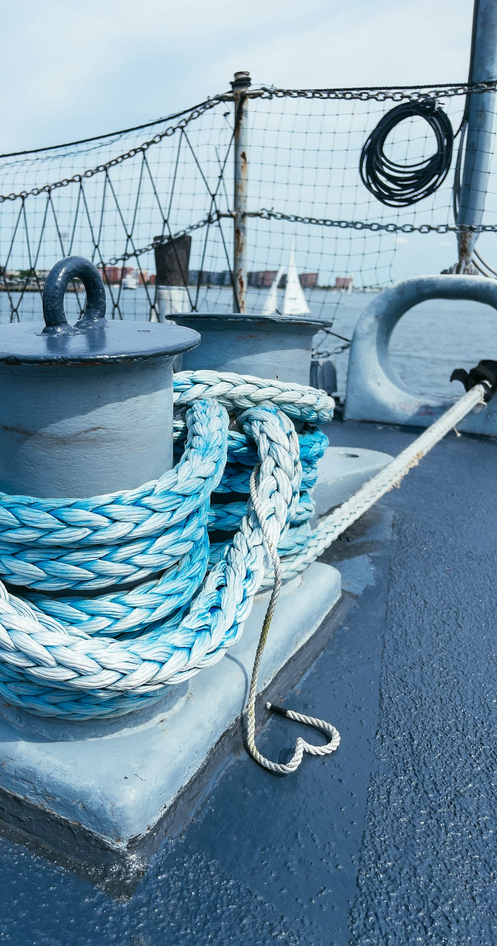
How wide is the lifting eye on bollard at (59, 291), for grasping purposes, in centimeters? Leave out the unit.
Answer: 10.3
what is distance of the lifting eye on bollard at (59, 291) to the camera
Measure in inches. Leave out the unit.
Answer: 49.4
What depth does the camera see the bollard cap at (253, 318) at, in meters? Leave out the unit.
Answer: 1.698
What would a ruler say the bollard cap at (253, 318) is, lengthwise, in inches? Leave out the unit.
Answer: 13.3
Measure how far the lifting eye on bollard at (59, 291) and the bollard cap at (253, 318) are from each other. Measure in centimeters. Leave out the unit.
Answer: 54.1
